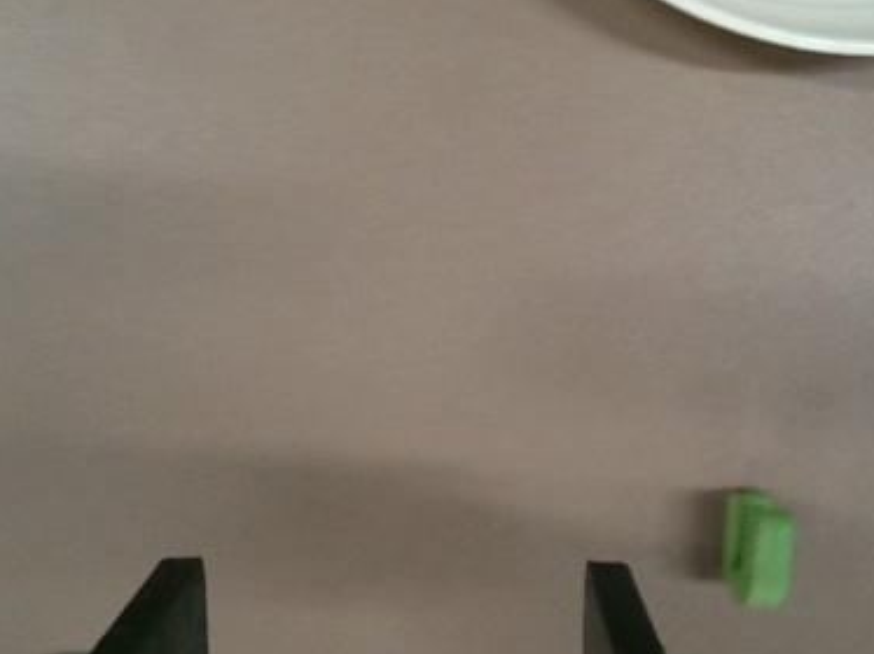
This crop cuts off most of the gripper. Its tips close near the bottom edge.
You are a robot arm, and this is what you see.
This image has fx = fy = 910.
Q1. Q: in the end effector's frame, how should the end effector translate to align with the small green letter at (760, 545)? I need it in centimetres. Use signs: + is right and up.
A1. 8.2, 0.0

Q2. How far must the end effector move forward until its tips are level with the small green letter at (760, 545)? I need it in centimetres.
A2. 4.3

